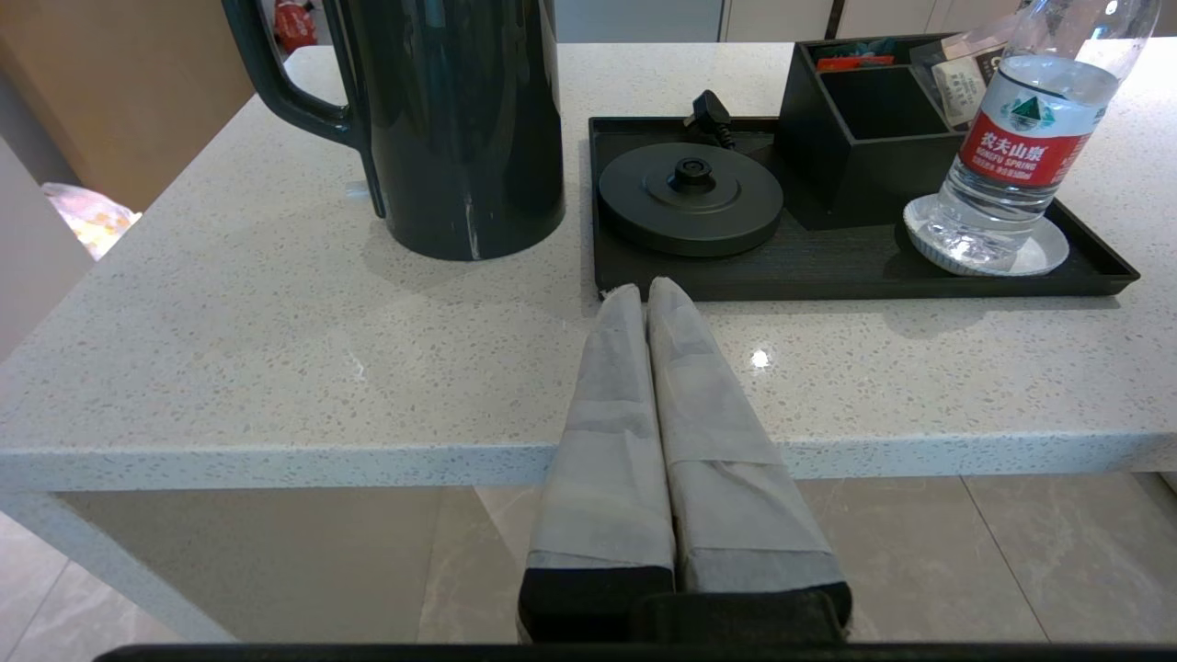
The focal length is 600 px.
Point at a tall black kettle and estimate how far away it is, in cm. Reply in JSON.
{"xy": [447, 120], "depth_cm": 36.9}
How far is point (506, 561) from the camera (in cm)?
120.9
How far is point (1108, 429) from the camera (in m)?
0.332
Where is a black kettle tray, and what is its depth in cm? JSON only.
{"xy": [839, 263], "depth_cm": 43.4}
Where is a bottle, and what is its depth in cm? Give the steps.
Location: (1077, 42)
Opposite edges: (986, 93), (1083, 146)
Span in pixels = √((1083 - 986)² + (146 - 93)²) = 111 px
Actual span ≈ 6.4 cm
Distance = focal length · actual span / span in pixels = 600 · 6.4 / 111 = 34.6 cm
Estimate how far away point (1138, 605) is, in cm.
114.6
